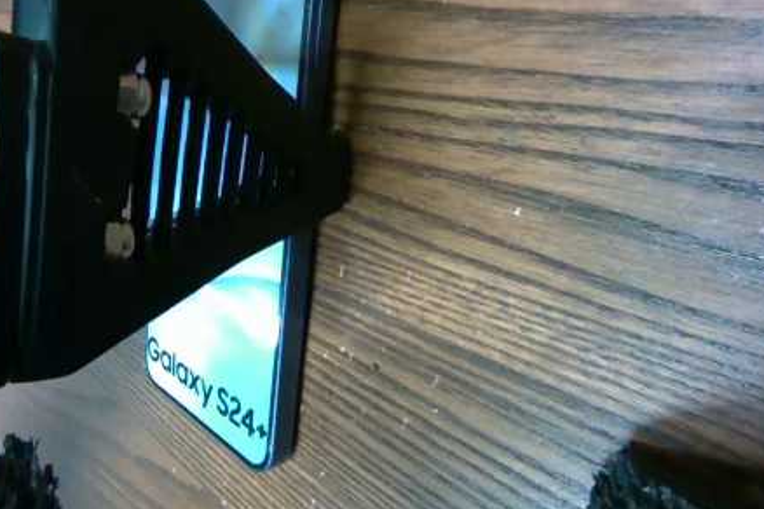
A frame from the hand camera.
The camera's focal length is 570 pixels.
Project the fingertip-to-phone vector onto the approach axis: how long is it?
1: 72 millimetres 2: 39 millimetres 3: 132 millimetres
1: 72 millimetres
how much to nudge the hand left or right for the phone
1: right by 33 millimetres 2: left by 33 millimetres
2: left by 33 millimetres
